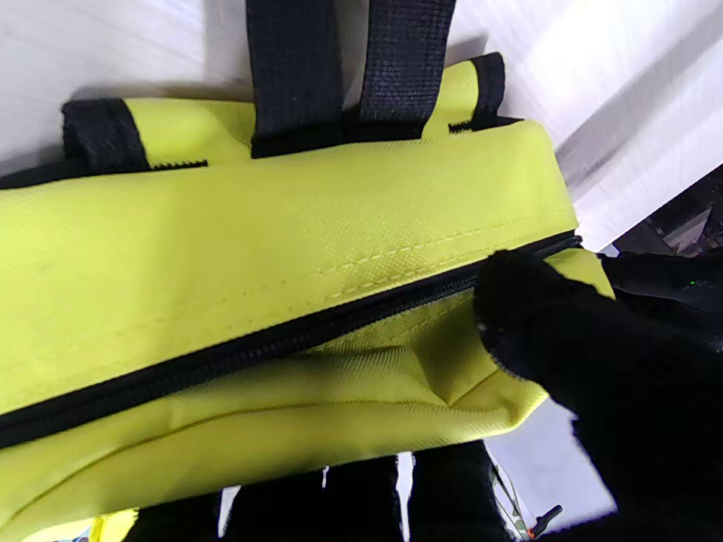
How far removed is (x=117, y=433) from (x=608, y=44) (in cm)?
23.9

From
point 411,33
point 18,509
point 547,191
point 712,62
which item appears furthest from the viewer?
point 712,62

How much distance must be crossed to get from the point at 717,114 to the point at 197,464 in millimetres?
510

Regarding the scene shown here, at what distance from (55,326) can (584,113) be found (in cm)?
26.1

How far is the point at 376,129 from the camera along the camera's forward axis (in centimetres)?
12.8

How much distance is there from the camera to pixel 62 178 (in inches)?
3.85

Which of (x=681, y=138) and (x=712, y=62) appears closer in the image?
(x=712, y=62)

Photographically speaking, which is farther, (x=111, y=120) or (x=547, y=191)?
(x=547, y=191)

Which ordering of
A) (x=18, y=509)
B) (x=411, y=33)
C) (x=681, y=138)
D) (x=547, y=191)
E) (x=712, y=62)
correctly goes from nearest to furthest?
(x=18, y=509) < (x=411, y=33) < (x=547, y=191) < (x=712, y=62) < (x=681, y=138)

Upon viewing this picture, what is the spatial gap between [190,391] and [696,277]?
0.884 feet

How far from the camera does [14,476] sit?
81mm

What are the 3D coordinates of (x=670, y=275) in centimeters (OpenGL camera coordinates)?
(18.6, -0.3, -23.9)

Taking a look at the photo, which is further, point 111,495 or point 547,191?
point 547,191

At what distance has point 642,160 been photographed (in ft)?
1.23

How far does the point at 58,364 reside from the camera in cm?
8.5

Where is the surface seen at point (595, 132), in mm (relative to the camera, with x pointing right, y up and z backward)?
(155, 91, -264)

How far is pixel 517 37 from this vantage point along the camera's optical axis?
15.2 centimetres

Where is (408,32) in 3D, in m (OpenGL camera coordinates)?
(0.013, 0.065, -0.111)

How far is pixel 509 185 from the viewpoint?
0.479 feet

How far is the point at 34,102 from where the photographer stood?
9.4cm

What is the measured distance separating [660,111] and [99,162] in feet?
1.16

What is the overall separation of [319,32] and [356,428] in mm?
97

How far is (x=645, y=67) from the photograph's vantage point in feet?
0.73
